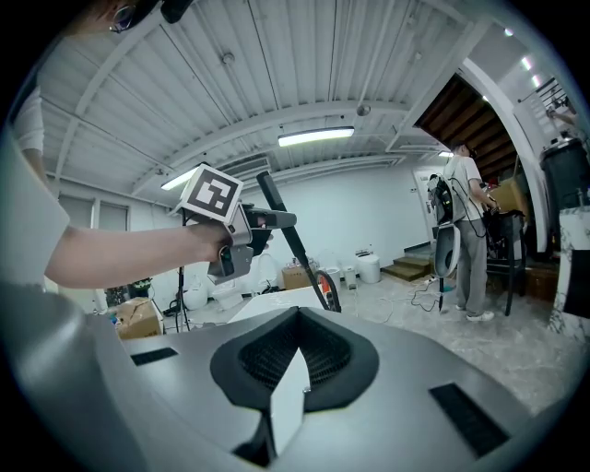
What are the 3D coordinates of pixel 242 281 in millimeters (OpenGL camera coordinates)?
(-1740, -1650, -4305)

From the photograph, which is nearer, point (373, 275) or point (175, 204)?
point (373, 275)

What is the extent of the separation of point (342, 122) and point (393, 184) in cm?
295.7

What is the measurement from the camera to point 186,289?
14.293ft

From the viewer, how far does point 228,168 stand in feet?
11.643

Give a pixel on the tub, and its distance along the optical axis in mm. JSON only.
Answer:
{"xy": [227, 295], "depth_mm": 3672}

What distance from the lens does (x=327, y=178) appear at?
4.451 m

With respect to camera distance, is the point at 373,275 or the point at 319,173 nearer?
the point at 373,275

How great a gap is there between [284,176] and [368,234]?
10.438ft

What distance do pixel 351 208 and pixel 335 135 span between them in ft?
7.525

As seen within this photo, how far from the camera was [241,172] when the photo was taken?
12.135ft

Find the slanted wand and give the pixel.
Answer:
[296, 241]

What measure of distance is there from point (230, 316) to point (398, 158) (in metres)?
7.055

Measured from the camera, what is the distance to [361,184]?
4.369 m

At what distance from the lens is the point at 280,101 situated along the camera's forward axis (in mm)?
2155

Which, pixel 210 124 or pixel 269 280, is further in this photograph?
pixel 269 280

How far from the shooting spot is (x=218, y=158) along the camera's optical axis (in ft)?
10.722

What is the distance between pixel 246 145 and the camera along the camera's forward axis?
310.3 cm

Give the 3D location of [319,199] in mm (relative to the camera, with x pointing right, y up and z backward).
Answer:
(749, 1018, -4389)
